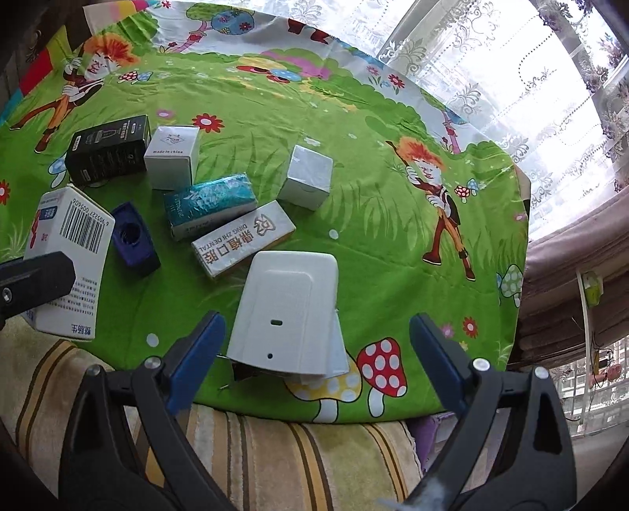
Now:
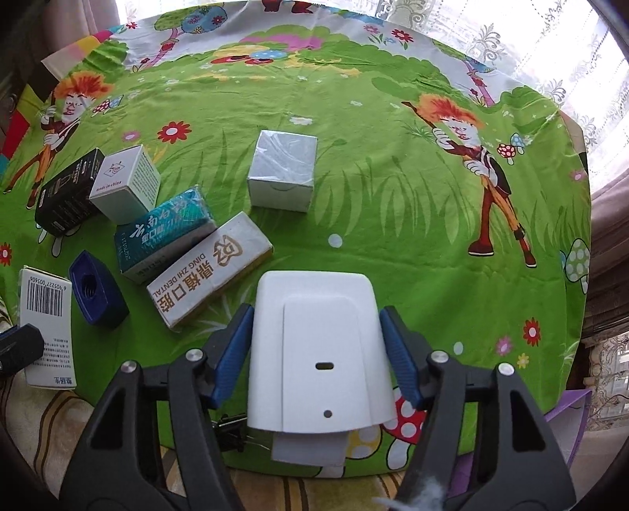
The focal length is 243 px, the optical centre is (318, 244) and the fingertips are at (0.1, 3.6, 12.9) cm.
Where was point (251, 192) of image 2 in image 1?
[284, 187]
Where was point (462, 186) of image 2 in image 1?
[422, 213]
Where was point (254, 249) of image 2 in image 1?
[284, 228]
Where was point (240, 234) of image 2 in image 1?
[273, 216]
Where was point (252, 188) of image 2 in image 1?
[286, 185]
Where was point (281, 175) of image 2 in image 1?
[309, 180]
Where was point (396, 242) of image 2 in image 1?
[373, 242]
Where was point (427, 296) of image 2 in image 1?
[392, 282]
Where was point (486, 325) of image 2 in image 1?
[434, 312]
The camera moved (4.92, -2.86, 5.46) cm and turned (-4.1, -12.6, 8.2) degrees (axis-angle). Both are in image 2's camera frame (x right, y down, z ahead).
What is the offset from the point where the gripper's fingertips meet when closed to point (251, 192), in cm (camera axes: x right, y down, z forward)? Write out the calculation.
Same point in image 1: (284, 187)
Lens distortion: small
Without the rotation = (284, 187) rotated by (4.1, 12.6, -8.2) degrees = (328, 171)
Parallax in x = 328 - 251 = 77 px
Pixels from centre = 328 - 318 = 10 px
Depth = (focal length * move right - pixels from centre * move ahead) / parallax = (243 * 4.92 - 10 * 5.46) / 77 = (1195.56 - 54.6) / 77 = 1140.96 / 77 = 14.8 cm
Right of the camera ≈ -4.3 cm
Down from the camera ≈ -3.4 cm
From the fingertips = (right, down, depth) - fingertips = (-4.3, -3.4, 14.8) - (0.1, 3.6, 12.9) = (-4.4, -7.0, 1.9) cm
Between the fingers? no
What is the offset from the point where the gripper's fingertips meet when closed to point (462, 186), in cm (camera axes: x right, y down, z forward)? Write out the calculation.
Same point in image 1: (422, 213)
Lens distortion: too large to triangulate
Depth by eye ≈ 20.4 cm
Right of the camera ≈ 14.2 cm
Down from the camera ≈ -5.7 cm
From the fingertips = (right, down, depth) - fingertips = (14.2, -5.7, 20.4) - (0.1, 3.6, 12.9) = (14.1, -9.3, 7.5) cm
Between the fingers? no
